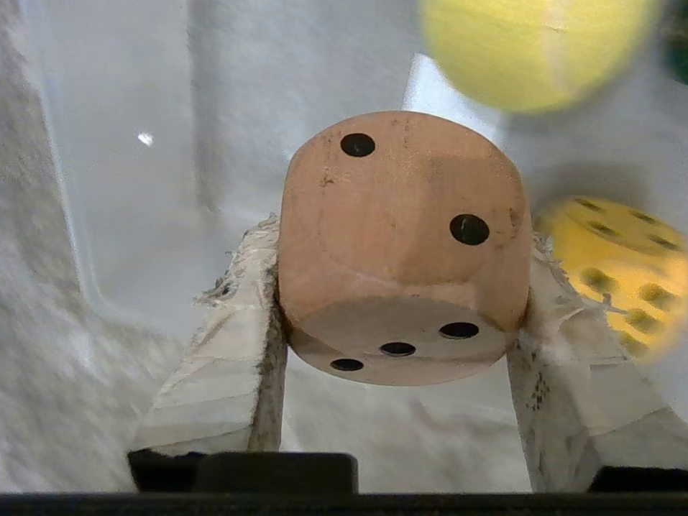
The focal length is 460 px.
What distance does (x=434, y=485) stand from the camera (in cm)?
30.9

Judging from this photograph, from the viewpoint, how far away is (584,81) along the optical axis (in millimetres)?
134

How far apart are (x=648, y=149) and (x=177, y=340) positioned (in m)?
0.28

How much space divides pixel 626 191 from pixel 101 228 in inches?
11.07

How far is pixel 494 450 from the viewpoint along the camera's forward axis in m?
0.28

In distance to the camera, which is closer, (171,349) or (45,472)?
(171,349)

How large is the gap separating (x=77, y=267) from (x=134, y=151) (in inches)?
4.01

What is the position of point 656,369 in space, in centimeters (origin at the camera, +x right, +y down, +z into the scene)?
(15.8, 5.6, 22.7)

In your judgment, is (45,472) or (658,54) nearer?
(658,54)

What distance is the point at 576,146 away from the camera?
0.19 meters

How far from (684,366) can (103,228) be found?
328 mm

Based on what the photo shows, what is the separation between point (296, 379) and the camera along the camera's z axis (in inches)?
11.65

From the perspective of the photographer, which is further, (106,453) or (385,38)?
(106,453)

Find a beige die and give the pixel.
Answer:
[405, 236]

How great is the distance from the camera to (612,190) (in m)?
0.20

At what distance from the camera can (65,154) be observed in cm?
26.3

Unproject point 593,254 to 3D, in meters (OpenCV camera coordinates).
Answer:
(0.092, -0.001, 0.168)

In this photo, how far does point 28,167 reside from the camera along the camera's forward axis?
0.898 feet
